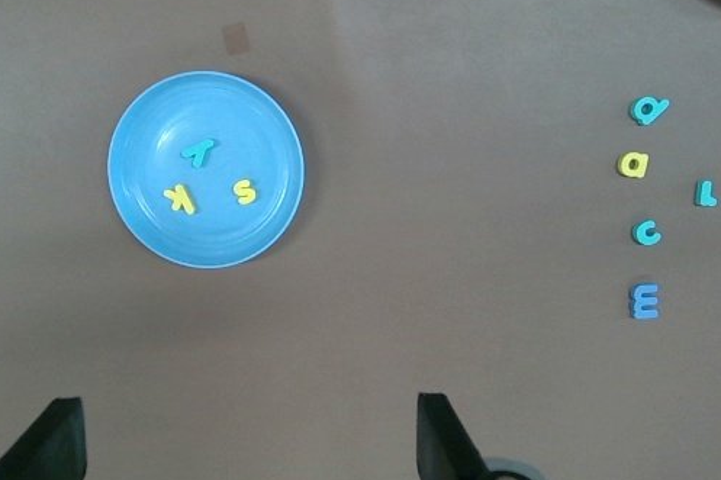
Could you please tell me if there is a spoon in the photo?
No, there is no spoon in the photo.

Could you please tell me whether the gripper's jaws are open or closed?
Open

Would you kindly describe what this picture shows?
A blue plate holding three small toy letters sits on a grey-brown surface, with five more colourful letters scattered to the right and two dark gripper fingers at the bottom edge.

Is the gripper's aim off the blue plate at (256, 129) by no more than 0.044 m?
nope

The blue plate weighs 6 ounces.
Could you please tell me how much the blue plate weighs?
6 ounces

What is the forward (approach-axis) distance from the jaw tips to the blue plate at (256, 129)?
approx. 0.418 m

